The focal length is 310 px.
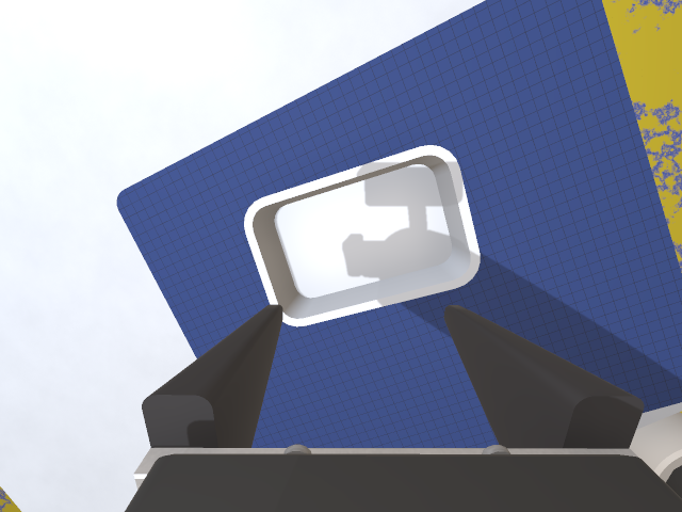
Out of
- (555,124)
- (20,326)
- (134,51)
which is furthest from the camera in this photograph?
(20,326)

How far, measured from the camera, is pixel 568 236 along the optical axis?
0.908ft

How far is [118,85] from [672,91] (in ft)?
4.663

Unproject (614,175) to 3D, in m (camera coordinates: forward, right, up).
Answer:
(0.264, 0.236, 0.069)

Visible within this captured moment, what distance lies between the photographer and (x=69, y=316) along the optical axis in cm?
34.9

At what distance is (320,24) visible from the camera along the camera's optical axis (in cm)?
26.9

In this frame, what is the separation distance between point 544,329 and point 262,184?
1.001ft

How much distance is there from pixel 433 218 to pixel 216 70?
0.244m

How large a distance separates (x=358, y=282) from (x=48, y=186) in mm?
342

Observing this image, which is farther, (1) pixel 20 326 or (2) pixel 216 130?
(1) pixel 20 326

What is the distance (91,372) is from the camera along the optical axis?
1.181 feet

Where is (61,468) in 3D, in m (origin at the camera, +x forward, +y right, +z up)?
(0.391, -0.358, -0.272)

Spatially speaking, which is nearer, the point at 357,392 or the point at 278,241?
the point at 278,241

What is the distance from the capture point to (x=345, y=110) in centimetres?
27.7

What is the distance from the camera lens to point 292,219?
297 millimetres

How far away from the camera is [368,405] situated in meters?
0.327

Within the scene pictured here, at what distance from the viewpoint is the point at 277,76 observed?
0.281 meters

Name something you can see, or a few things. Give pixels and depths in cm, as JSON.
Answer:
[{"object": "bin", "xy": [364, 237], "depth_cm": 29.3}]
